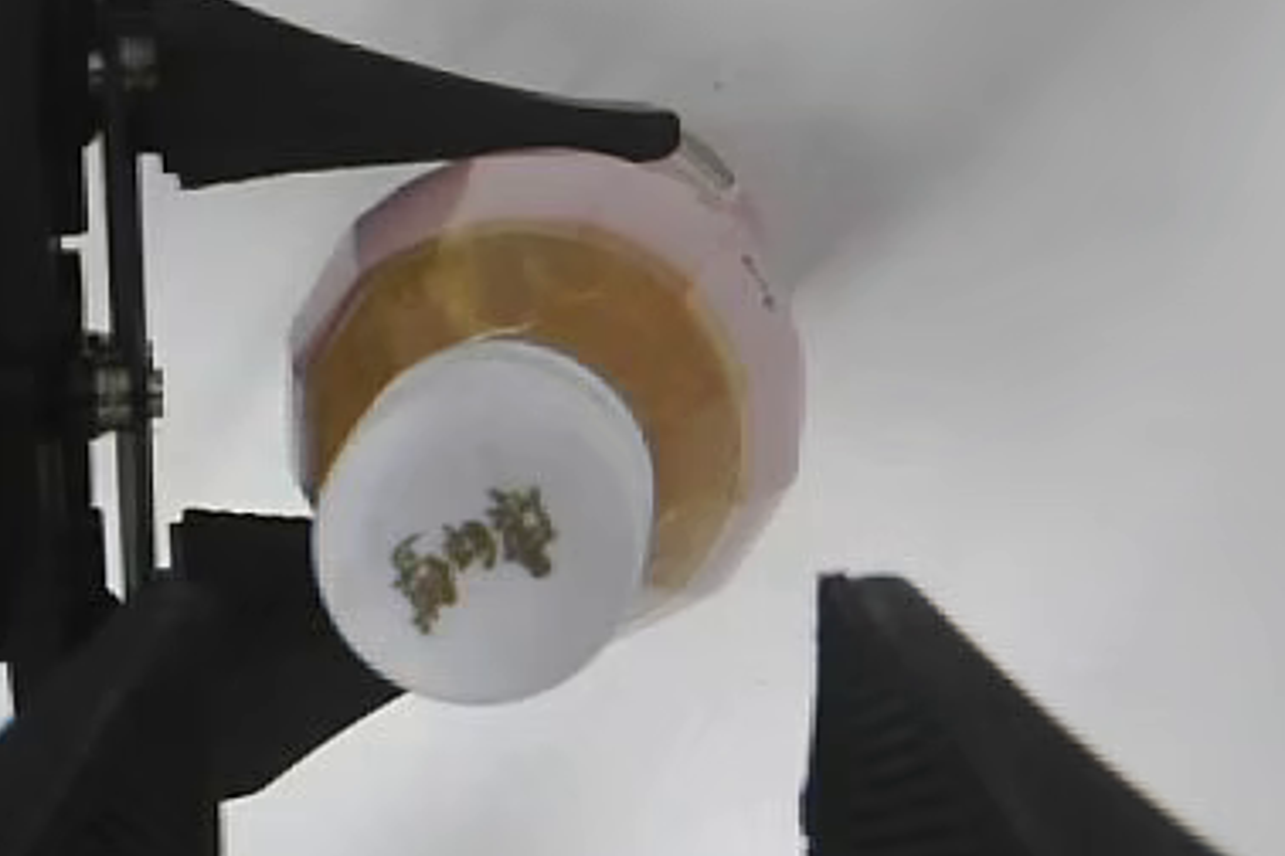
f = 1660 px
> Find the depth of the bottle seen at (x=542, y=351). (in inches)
6.7 inches.
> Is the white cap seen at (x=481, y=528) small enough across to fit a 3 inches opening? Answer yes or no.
yes
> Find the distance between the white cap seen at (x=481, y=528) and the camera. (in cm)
15.8 centimetres, roughly.
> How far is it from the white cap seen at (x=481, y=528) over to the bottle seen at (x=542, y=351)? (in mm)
Just about 22 millimetres.
